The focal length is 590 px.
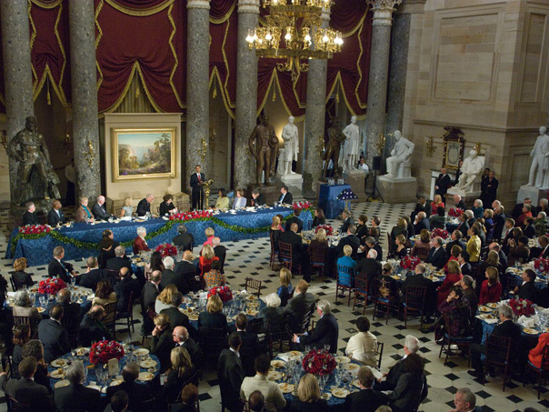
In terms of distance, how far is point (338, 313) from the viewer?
10575 mm

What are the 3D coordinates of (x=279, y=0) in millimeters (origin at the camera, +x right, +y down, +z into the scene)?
(79, -3233, 9273)

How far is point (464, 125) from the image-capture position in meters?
18.5

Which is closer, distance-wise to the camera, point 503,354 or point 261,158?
point 503,354

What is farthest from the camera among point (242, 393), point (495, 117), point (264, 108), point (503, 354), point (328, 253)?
point (264, 108)

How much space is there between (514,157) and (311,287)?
9.44 m

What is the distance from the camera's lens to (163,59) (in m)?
16.5

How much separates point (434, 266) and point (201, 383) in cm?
507

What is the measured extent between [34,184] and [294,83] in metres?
8.41

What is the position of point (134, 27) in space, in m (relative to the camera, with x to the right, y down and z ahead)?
(-3.74, -4.78, 15.82)

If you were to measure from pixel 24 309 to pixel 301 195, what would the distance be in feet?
39.8

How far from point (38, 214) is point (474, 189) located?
1239cm

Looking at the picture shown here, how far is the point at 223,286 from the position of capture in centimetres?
876

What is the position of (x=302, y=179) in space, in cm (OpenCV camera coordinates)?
(90, -85, 1901)

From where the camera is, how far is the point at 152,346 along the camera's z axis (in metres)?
7.13

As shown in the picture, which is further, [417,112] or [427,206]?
[417,112]

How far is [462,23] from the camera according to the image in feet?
60.9

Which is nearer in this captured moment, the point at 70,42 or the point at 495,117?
the point at 70,42

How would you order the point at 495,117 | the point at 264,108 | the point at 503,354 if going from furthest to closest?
the point at 264,108
the point at 495,117
the point at 503,354

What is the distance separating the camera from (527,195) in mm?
17836

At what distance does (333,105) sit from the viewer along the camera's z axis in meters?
23.1

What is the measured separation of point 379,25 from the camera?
64.1 feet

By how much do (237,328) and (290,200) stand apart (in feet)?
27.8
